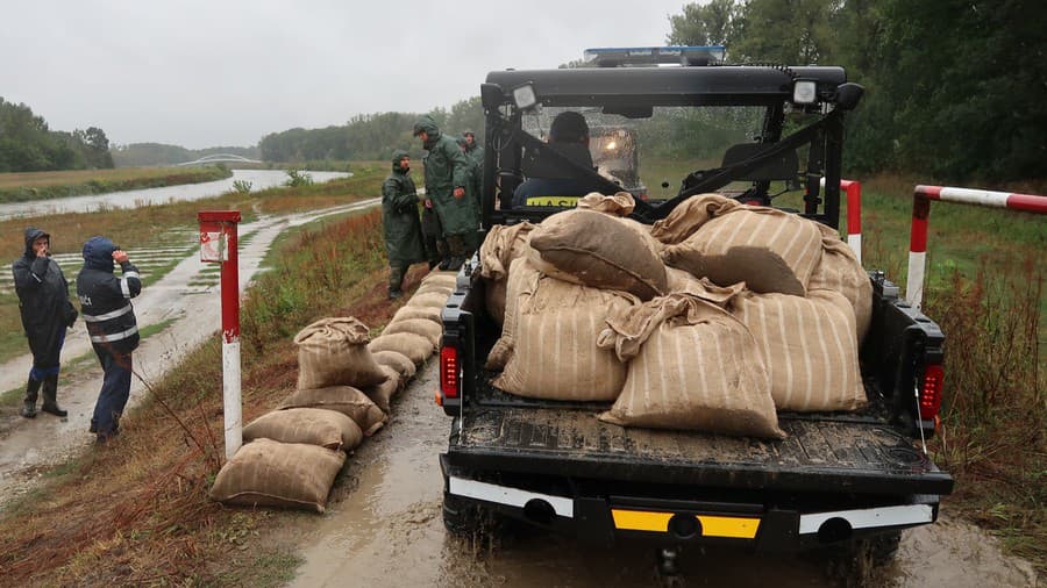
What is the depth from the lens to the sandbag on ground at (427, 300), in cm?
634.0
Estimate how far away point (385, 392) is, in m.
4.555
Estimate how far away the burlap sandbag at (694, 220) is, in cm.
327.1
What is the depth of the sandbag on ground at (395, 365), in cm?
507.0
